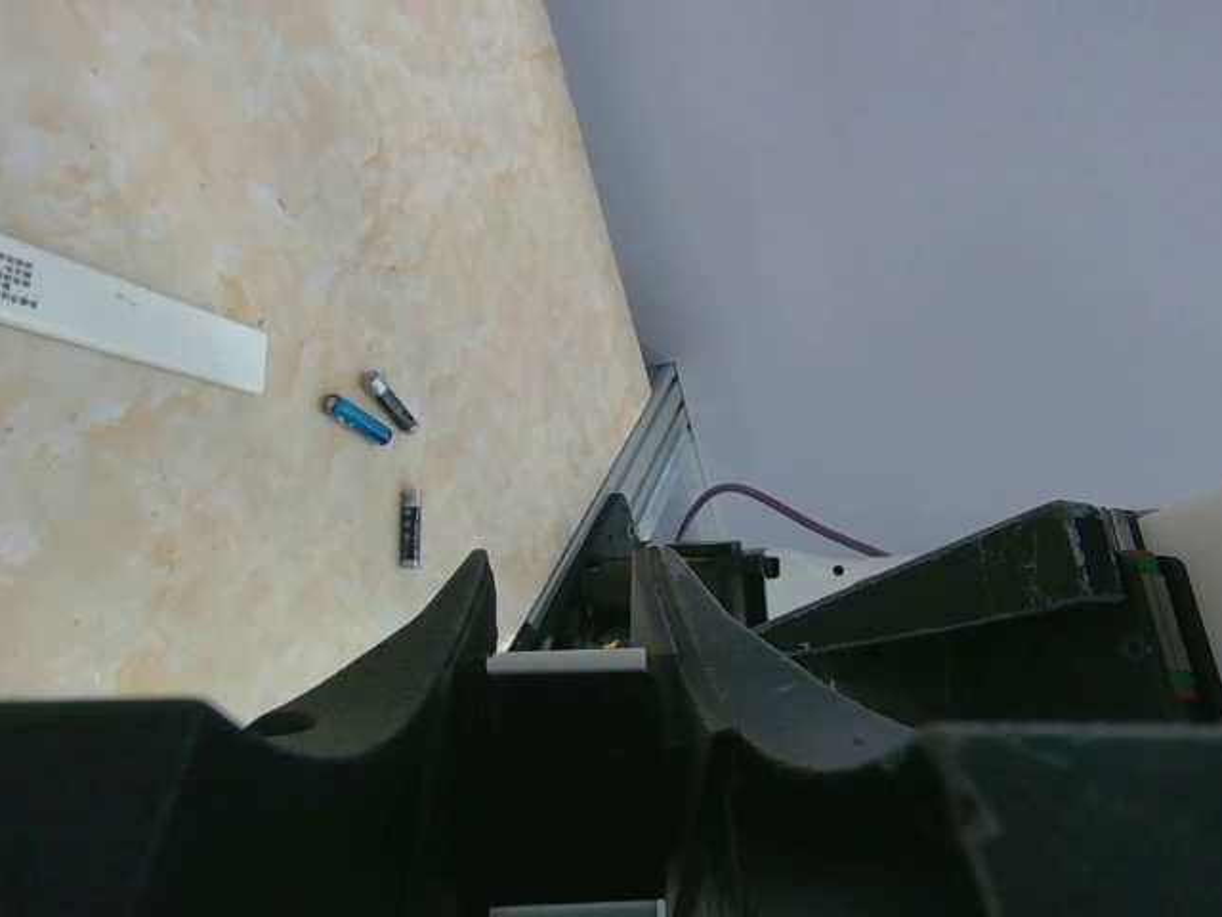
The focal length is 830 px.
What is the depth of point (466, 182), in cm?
52.9
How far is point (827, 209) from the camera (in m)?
0.727
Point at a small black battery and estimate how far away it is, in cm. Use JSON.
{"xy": [409, 495], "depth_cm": 45.3}
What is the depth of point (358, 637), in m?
0.411
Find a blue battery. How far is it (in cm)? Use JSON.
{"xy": [335, 402], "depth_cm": 39.7}
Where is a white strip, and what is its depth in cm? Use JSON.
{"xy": [31, 291], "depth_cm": 27.3}
